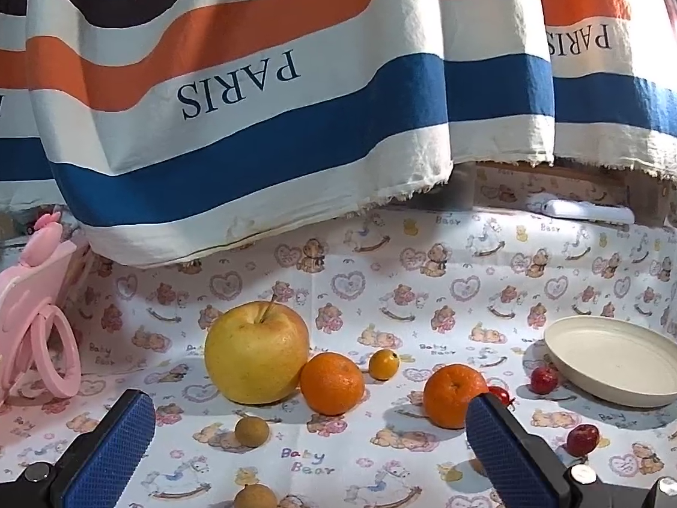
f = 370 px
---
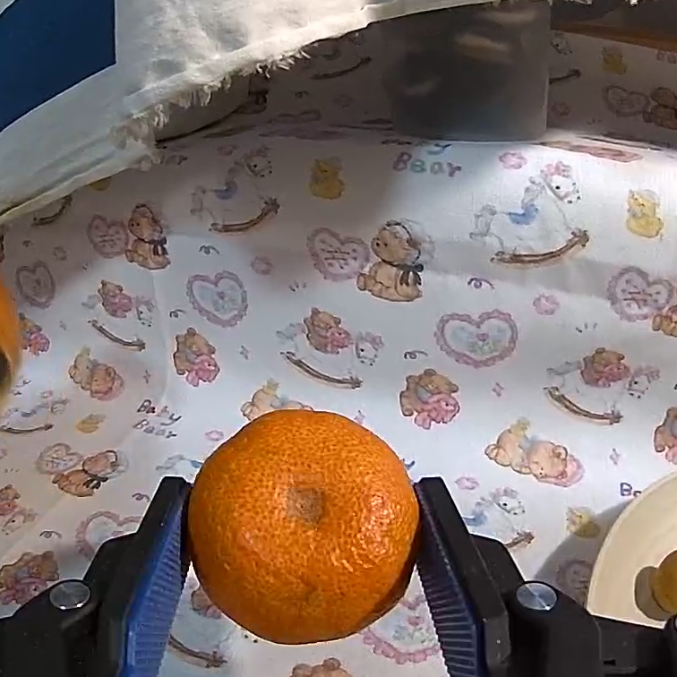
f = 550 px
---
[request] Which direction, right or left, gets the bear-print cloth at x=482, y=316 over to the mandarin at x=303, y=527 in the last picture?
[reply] left
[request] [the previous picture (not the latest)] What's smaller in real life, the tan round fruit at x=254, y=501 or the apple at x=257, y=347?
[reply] tan round fruit
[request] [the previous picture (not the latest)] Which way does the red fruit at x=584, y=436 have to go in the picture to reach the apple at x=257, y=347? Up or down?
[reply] up
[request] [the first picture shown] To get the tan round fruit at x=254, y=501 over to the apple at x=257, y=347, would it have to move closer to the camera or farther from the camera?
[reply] farther
